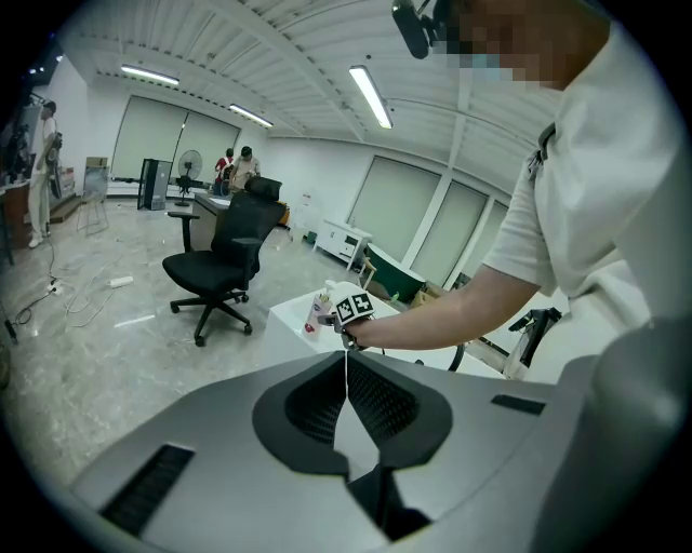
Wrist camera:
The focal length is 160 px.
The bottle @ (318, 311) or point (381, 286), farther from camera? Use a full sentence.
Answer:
In this photo, of the bottle @ (318, 311) and point (381, 286), the more distant one is point (381, 286).
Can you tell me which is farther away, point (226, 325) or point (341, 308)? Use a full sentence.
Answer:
Comparing how far point (226, 325) and point (341, 308) are from the camera, the farther is point (226, 325).
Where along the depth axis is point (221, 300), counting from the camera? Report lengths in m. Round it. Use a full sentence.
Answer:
The distance between the lens and point (221, 300) is 1.1 m.
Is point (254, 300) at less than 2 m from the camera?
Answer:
Yes.
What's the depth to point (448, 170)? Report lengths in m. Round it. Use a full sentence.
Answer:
From the lens, point (448, 170) is about 2.5 m away.
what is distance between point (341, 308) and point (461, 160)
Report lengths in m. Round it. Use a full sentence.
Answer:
The vector from point (341, 308) to point (461, 160) has a length of 3.6 m.
